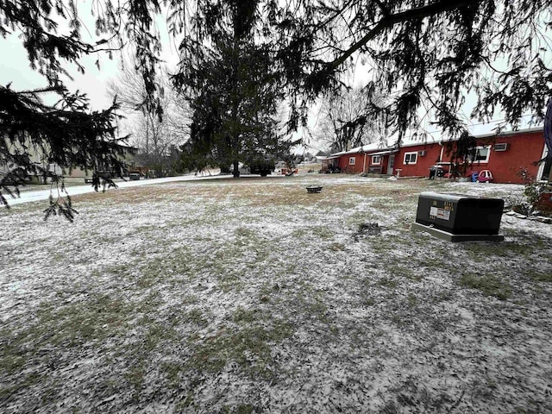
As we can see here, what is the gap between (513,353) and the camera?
1735 millimetres

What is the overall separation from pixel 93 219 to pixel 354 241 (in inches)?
263

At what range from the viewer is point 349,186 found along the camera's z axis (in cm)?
1328

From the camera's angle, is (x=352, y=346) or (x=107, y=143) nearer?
(x=352, y=346)

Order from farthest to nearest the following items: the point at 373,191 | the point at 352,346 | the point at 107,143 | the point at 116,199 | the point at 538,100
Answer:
the point at 373,191, the point at 116,199, the point at 538,100, the point at 107,143, the point at 352,346

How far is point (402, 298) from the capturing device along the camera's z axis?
2.48m

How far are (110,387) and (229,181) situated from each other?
1747 centimetres

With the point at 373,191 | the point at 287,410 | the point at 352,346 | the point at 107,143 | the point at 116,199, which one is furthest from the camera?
the point at 373,191

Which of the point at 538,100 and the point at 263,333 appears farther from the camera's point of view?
the point at 538,100

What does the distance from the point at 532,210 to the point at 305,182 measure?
1227 cm

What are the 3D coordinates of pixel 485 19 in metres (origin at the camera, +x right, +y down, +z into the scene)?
(3.14, -2.82, 3.36)

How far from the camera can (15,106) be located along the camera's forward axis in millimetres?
1985

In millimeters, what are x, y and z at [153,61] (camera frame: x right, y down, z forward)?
(-1589, -1893, 2914)

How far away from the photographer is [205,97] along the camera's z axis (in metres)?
2.73

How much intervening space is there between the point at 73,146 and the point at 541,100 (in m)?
6.04

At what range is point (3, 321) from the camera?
2.17 metres

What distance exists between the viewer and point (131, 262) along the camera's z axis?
135 inches

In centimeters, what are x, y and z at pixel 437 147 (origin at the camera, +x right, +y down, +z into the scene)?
(1137, -415, 1573)

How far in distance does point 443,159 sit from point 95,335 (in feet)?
63.8

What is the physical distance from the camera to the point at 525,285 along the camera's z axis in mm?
2693

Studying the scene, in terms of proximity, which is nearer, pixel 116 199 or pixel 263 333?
pixel 263 333

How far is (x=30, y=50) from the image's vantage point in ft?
8.99

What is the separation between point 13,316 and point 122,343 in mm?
1383
